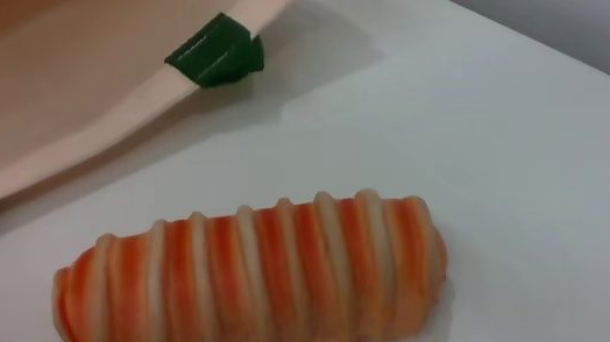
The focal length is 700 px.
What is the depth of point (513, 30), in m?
0.40
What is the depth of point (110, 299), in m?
0.24
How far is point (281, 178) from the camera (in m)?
0.33
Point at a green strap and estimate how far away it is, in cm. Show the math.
Pixel: (221, 55)
Edge pixels: (194, 80), (249, 33)
Size in the image = sqrt((249 - 194)^2 + (80 - 33)^2) = 72 px
True size: about 3.6 cm
Distance from the camera = focal length * true size / size in the image = 700 * 3.6 / 72 = 35.0 cm
